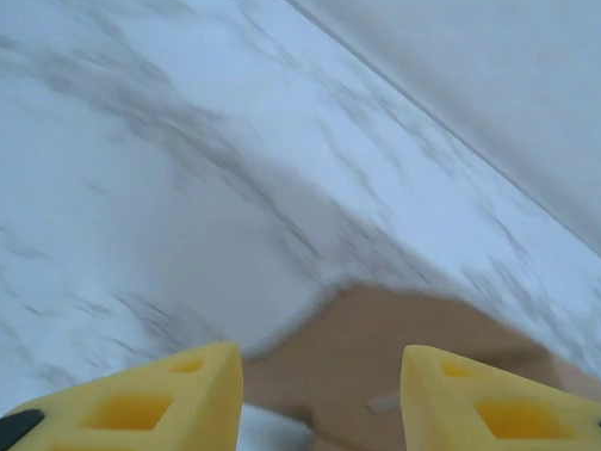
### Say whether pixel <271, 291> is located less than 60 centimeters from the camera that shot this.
Yep

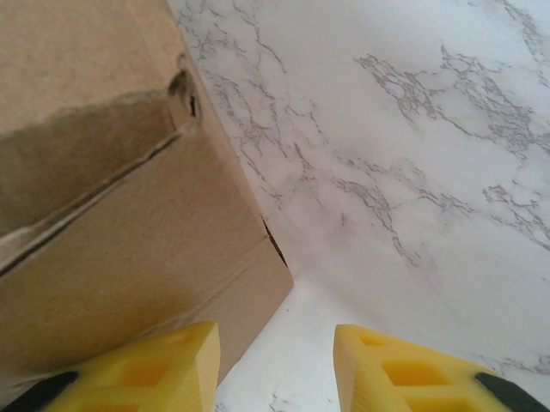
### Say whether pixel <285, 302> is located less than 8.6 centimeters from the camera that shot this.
Nope

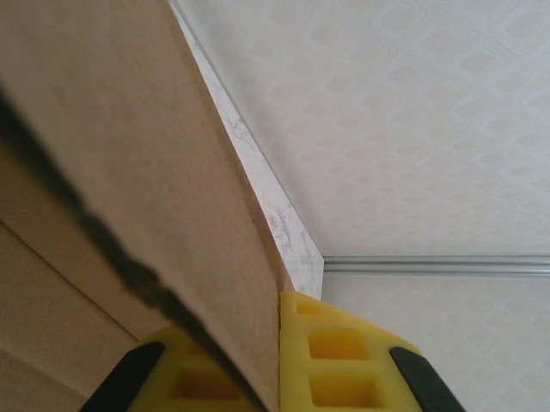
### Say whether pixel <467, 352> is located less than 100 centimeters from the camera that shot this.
Yep

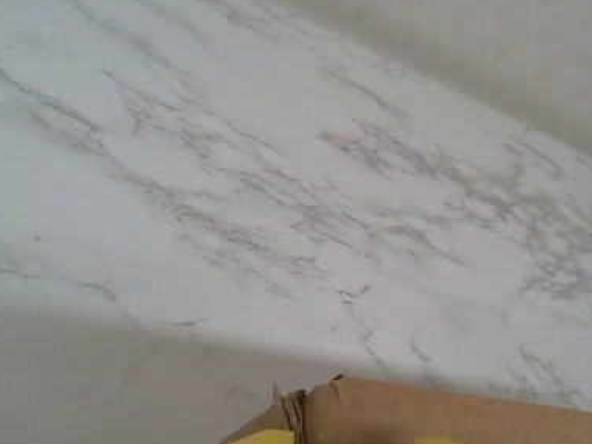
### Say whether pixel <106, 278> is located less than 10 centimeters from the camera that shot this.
Nope

